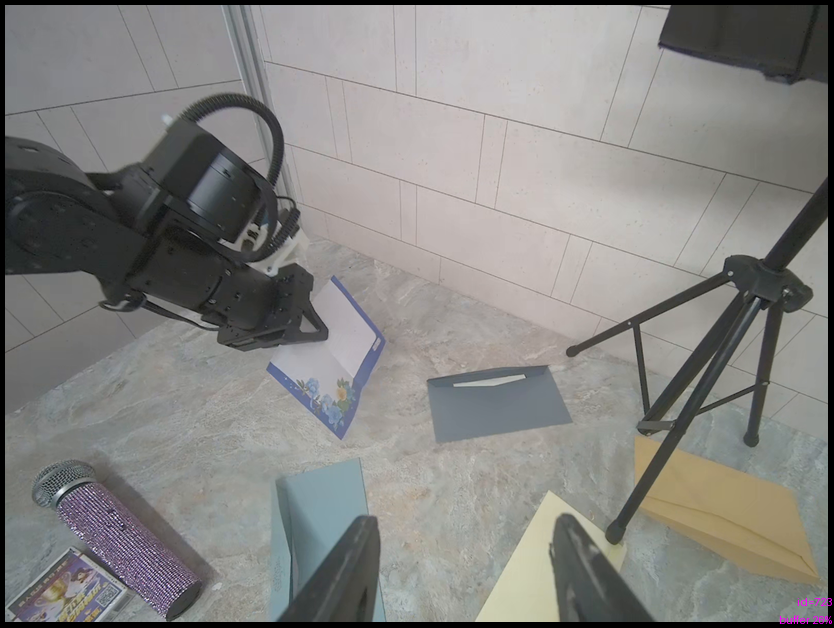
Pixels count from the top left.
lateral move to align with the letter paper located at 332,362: Left 6 inches
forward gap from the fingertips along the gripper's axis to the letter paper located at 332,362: 10 inches
